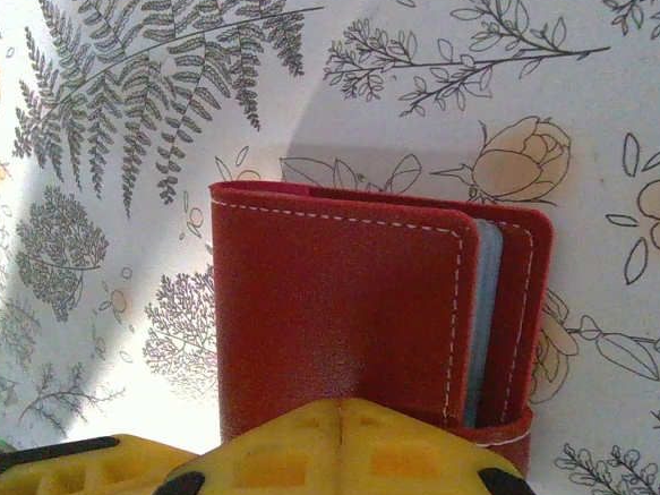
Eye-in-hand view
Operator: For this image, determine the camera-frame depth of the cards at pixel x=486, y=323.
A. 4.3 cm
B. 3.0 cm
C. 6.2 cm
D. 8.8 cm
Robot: D
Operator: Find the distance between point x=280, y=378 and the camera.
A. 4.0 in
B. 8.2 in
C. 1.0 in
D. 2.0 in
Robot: A
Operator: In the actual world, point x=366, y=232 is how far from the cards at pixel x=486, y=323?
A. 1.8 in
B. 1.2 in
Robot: B
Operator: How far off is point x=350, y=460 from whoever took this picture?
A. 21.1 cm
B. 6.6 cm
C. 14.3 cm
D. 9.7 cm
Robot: B
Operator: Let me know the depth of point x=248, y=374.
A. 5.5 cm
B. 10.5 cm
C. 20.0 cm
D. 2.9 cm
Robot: B
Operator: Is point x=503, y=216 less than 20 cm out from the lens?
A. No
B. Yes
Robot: B
